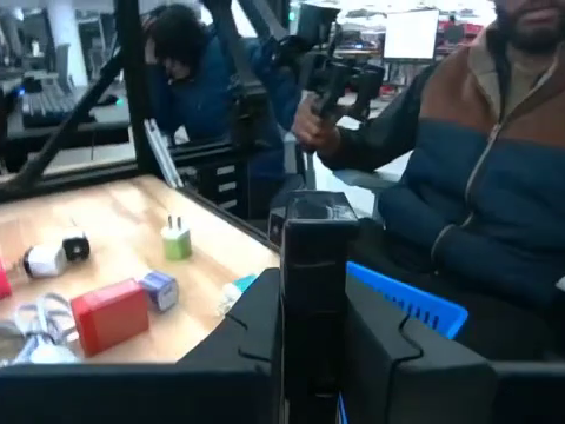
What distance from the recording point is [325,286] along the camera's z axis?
82 mm

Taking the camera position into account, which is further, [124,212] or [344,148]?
[344,148]

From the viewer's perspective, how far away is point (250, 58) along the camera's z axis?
0.835 m

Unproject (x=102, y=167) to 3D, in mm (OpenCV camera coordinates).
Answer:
(-356, -88, 747)

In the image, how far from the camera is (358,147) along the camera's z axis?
0.853 m

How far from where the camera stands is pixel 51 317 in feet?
1.062

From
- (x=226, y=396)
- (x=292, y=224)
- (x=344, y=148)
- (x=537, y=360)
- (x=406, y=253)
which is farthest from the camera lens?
(x=344, y=148)

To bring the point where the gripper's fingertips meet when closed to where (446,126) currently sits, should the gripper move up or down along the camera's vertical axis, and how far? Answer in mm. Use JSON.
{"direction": "up", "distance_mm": 167}

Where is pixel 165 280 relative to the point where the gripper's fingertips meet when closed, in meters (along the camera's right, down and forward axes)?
(-0.120, 0.046, 0.255)

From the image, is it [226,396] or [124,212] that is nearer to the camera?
[226,396]

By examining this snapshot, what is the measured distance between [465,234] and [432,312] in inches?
15.42

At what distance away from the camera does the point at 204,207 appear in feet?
2.022

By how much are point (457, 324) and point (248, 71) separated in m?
0.717

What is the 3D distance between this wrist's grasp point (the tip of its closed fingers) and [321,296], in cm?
2.8

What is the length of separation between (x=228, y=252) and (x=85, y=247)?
17.7 cm

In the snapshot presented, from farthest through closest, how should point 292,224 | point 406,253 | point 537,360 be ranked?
point 406,253
point 537,360
point 292,224

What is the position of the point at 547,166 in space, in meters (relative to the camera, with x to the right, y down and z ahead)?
(0.384, -0.066, 0.558)

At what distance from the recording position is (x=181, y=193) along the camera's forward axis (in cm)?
67.2

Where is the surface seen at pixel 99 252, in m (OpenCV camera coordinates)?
(-0.237, 0.052, 0.485)

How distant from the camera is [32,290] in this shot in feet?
1.355

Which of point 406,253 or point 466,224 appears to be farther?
point 406,253

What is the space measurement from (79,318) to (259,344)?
0.293 meters

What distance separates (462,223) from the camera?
25.73 inches

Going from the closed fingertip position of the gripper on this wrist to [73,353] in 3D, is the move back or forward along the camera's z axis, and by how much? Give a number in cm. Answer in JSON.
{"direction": "forward", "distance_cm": 20.0}

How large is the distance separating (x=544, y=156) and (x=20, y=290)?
708 mm

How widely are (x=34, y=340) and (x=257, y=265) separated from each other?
227 millimetres

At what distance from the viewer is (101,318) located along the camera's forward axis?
1.028ft
